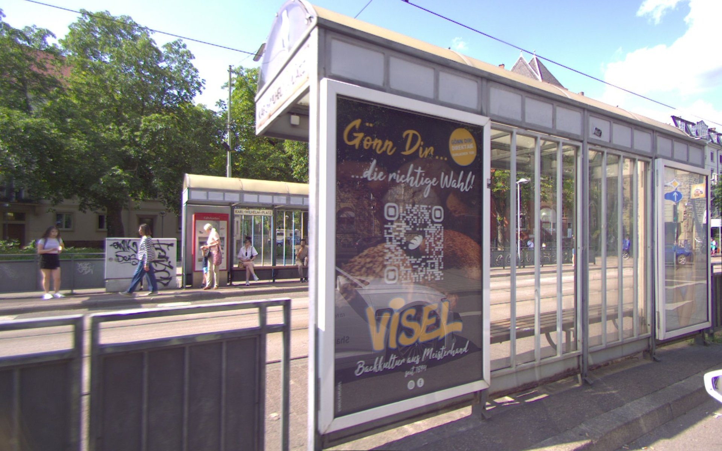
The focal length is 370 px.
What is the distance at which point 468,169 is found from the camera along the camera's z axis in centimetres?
260

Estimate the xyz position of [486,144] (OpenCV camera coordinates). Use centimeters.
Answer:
(87, -57, 262)

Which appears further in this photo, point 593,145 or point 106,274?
point 106,274

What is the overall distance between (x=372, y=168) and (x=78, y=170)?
2171 cm

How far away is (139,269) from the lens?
27.6 ft

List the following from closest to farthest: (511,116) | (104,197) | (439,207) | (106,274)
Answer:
(439,207) → (511,116) → (106,274) → (104,197)

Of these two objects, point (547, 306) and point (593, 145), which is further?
point (547, 306)

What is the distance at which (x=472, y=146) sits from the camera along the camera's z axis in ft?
8.59

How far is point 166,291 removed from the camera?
330 inches

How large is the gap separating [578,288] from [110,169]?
21.1m

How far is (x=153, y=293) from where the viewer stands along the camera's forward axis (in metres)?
8.29

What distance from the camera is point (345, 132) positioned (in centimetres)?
208

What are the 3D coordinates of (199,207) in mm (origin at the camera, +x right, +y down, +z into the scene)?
(-4708, -578, 10607)

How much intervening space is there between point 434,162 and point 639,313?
318cm

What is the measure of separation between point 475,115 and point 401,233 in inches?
38.4

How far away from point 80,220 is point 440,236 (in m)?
40.3

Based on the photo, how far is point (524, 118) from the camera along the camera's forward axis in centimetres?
290

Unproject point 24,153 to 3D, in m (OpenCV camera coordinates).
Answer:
(-16.05, -3.40, 17.51)

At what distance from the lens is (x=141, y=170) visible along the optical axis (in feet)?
74.0

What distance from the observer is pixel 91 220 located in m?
33.8

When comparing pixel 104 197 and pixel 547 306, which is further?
pixel 104 197

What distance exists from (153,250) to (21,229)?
1261 inches

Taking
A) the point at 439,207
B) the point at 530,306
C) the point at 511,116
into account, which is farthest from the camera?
the point at 530,306
